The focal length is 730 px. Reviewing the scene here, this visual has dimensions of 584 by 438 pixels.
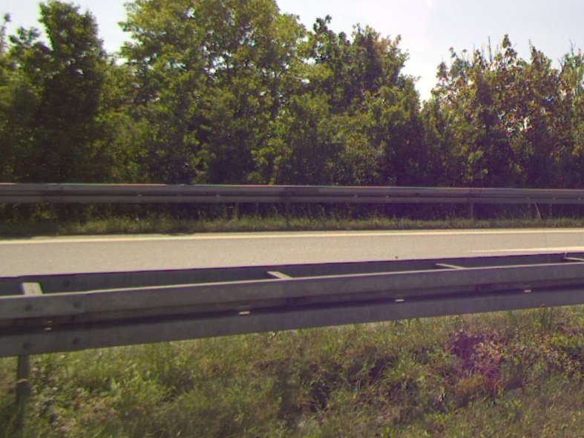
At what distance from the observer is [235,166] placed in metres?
17.1

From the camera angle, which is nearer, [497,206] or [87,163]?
[87,163]

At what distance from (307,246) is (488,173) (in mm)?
8074

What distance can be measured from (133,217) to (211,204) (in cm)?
247

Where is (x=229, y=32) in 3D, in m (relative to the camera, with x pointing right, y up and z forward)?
(-1.69, 5.04, 21.18)

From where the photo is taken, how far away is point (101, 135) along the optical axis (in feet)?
52.0

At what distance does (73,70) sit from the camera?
1566 centimetres

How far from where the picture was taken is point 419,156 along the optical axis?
1734 centimetres

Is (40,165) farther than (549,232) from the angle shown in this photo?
Yes

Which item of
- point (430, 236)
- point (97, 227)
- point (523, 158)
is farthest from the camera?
point (523, 158)

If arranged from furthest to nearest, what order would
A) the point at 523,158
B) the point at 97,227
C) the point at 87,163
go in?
1. the point at 523,158
2. the point at 87,163
3. the point at 97,227

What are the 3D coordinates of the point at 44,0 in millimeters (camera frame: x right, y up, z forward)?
(-4634, 4093, 15354)

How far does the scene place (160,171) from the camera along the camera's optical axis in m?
16.2

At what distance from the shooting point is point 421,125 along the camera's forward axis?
60.5ft

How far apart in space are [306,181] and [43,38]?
576cm

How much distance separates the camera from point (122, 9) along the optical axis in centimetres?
2075

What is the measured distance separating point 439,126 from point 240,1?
7719mm

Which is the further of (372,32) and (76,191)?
(372,32)

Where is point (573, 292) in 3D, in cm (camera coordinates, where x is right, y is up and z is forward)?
(204, -54, 511)

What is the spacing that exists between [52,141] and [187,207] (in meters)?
2.89

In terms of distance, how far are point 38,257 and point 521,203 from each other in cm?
1201

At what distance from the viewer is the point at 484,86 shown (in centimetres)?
1956

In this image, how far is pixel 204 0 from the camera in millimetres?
20881
